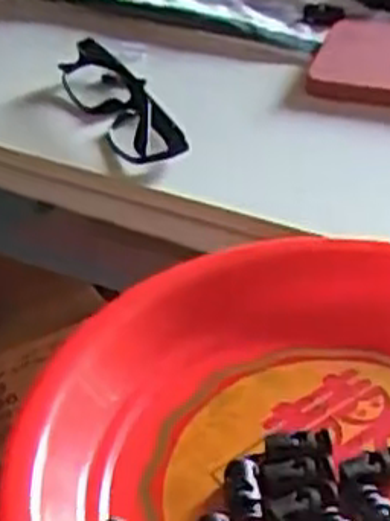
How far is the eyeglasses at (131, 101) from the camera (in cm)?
57.8
